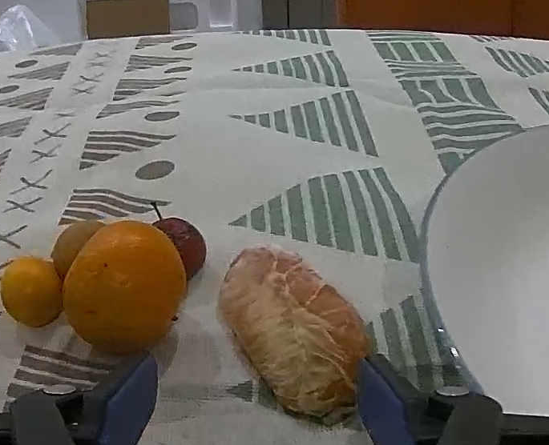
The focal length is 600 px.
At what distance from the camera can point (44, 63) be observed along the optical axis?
426 mm

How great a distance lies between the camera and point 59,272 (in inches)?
8.21

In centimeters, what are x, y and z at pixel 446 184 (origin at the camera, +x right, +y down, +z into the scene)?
(6.0, -1.3, 20.3)

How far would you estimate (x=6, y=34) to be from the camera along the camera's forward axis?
1.452 metres

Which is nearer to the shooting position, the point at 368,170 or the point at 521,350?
the point at 521,350

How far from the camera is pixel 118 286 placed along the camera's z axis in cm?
18.1

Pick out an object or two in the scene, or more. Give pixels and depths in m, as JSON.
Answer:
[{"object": "patterned desk", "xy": [279, 140], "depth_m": 0.295}, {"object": "peeled pinkish pomelo segment", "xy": [292, 332], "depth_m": 0.184}]

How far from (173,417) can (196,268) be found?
65 mm

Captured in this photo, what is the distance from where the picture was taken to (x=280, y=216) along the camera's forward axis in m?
0.248

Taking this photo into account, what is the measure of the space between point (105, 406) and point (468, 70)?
35.6 cm

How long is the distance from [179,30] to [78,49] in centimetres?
124.5

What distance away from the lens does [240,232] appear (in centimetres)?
24.3

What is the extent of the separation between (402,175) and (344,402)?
0.131 metres

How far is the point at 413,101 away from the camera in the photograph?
331 mm

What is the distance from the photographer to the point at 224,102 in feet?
1.105

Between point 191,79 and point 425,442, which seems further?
point 191,79

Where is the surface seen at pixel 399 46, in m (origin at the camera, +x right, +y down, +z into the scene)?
(0.092, -0.129, 0.421)

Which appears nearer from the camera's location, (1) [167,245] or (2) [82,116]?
(1) [167,245]
